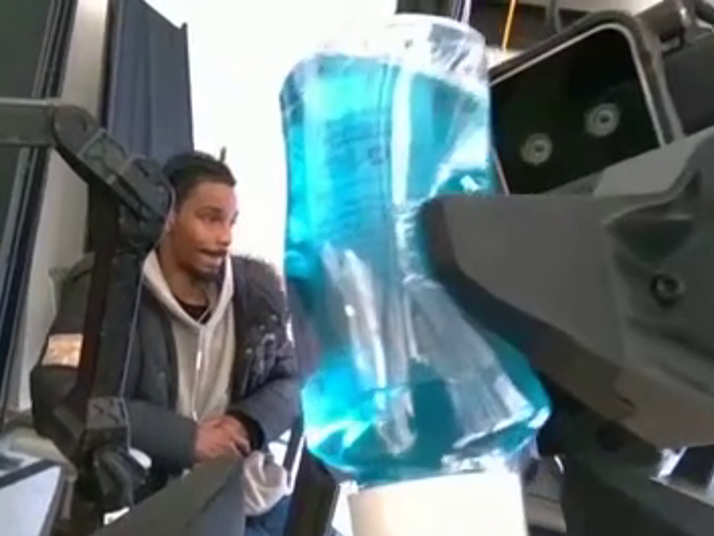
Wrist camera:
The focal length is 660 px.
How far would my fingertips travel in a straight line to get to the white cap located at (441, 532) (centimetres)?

From the fingertips, the distance to the white cap located at (441, 532) comes to 3.4 centimetres.

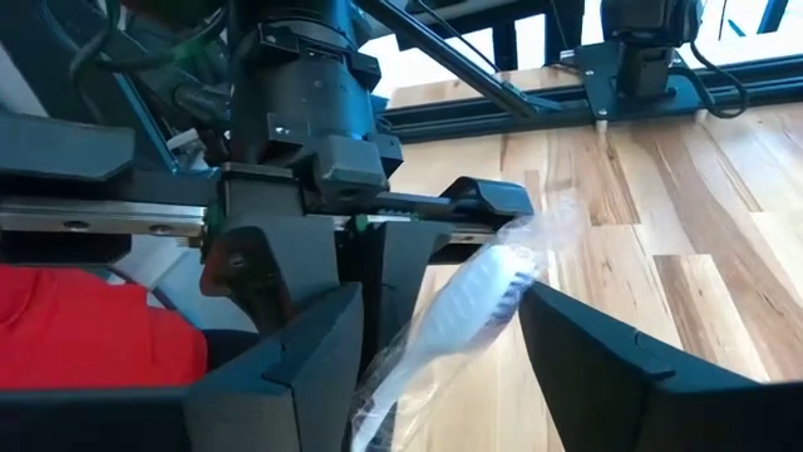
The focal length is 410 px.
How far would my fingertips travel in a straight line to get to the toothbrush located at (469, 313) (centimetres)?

From the fingertips, the distance to the toothbrush located at (469, 313) comes to 1.0 centimetres.

